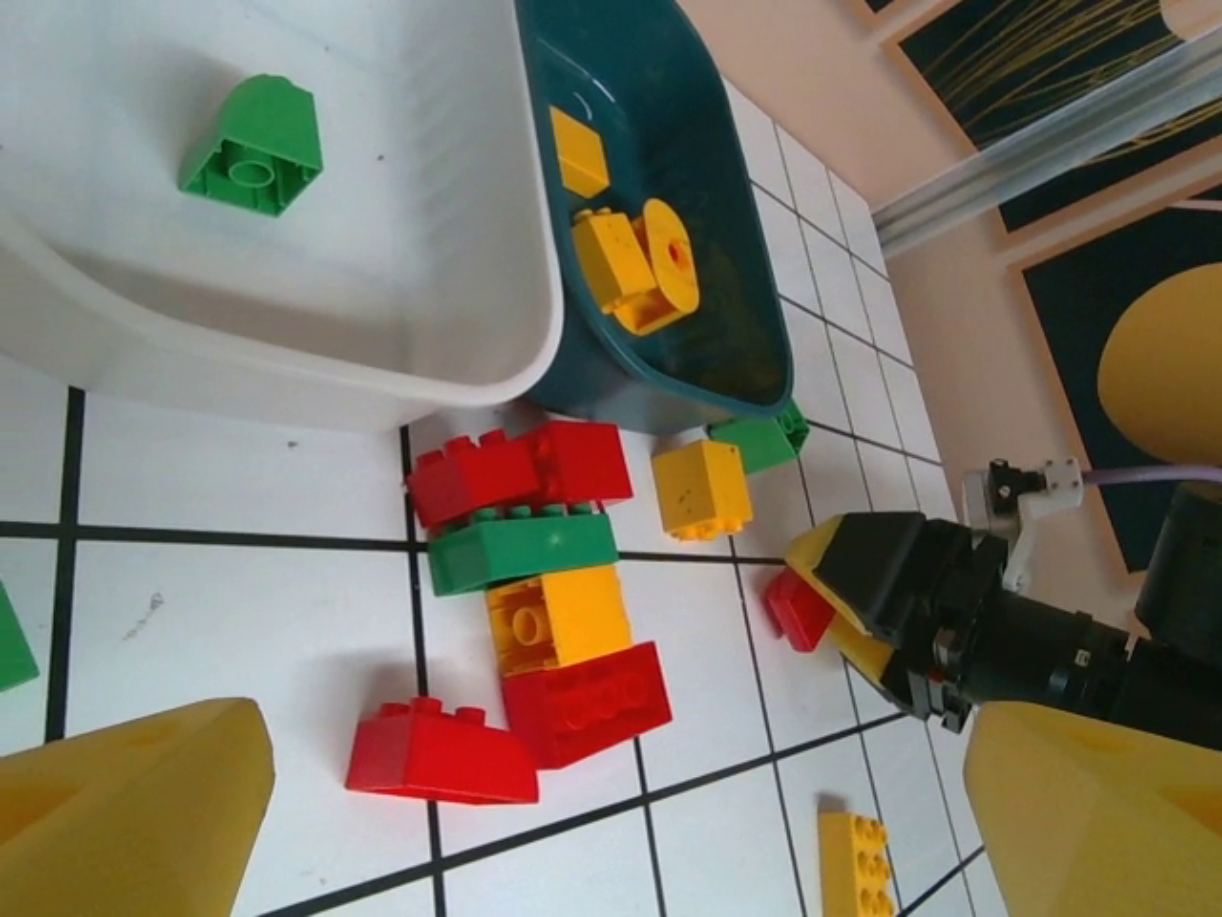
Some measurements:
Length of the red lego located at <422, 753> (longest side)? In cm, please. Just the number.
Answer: 5.2
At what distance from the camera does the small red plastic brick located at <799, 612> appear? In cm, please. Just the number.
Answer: 40.4
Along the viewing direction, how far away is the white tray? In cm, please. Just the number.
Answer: 28.3
